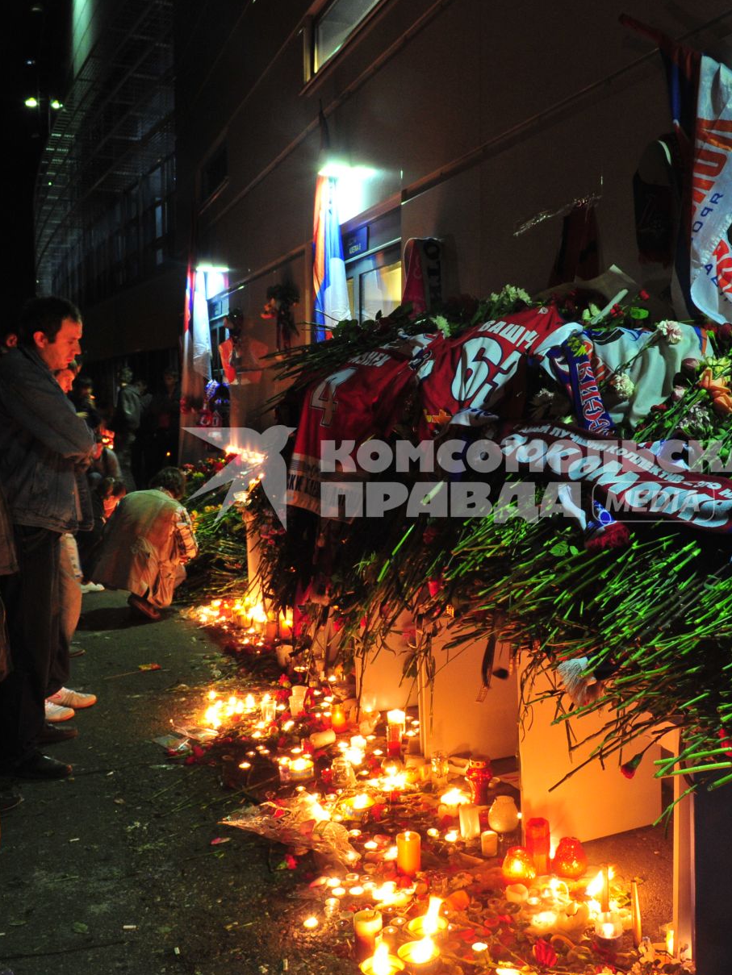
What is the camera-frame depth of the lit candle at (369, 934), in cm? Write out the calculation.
Opposite edges: (366, 908), (370, 955)
Real size across the line of sight ≈ 15.6 cm
Size in the image = √((370 − 366)² + (955 − 908)²) = 47 px
Focal length ≈ 940 px
Depth = focal length × real size ÷ size in the image = 940 × 15.6 ÷ 47 = 312.0 cm
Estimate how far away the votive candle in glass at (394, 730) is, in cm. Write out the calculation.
Opposite edges: (396, 708), (395, 757)
Real size across the line of sight ≈ 25.4 cm
Size in the image = √((396 − 395)² + (757 − 708)²) = 49 px
Depth = focal length × real size ÷ size in the image = 940 × 25.4 ÷ 49 = 487.3 cm
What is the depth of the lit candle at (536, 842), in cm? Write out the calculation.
Opposite edges: (536, 816), (538, 875)
Real size across the line of sight ≈ 22.6 cm
Size in the image = √((538 − 536)² + (875 − 816)²) = 59 px
Depth = focal length × real size ÷ size in the image = 940 × 22.6 ÷ 59 = 360.1 cm
